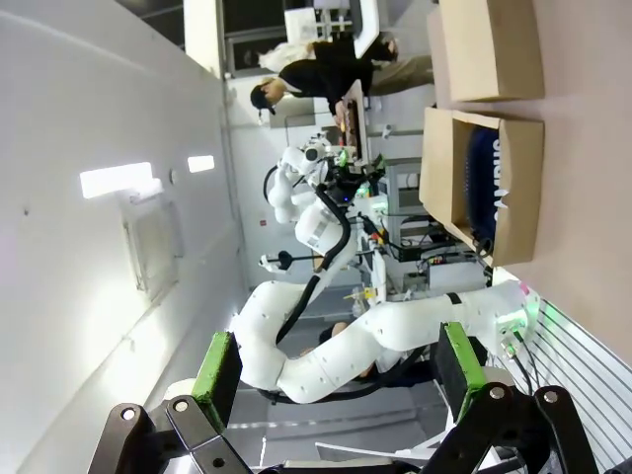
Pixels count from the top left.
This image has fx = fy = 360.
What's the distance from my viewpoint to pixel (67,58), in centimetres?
about 165.4 cm
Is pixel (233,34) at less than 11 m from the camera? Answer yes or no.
yes
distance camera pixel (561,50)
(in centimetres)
about 36.7 cm
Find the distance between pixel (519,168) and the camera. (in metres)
about 0.477 m
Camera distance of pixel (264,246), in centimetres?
about 616.1 cm
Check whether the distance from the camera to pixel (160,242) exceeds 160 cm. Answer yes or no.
yes
